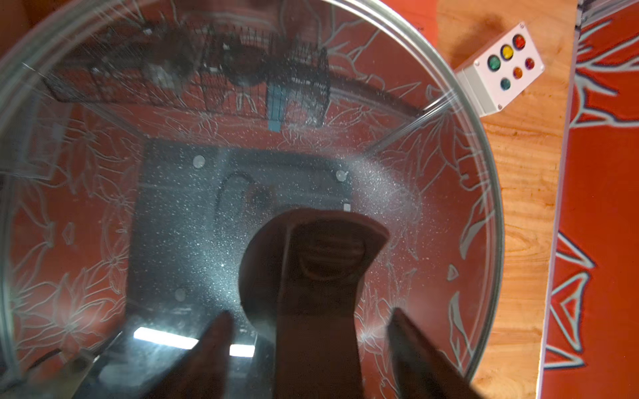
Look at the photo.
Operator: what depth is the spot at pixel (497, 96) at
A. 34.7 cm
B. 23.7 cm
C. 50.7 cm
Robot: B.
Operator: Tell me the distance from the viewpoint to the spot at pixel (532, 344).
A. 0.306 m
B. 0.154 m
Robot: A.
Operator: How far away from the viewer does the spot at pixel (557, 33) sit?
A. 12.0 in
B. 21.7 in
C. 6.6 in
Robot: A.
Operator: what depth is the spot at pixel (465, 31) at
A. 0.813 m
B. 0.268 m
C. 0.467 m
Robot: B.
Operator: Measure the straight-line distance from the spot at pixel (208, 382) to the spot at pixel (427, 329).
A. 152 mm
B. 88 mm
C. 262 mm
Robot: A.
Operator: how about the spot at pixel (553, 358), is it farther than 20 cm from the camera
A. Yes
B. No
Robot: A.
